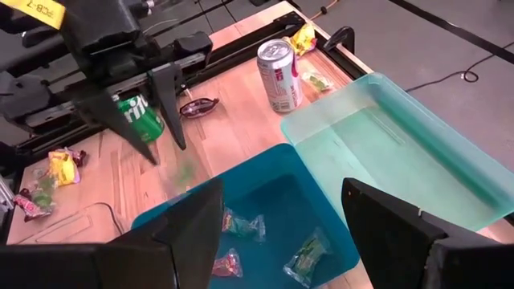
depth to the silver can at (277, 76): 16.8 inches
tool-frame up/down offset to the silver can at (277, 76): 0.4 inches up
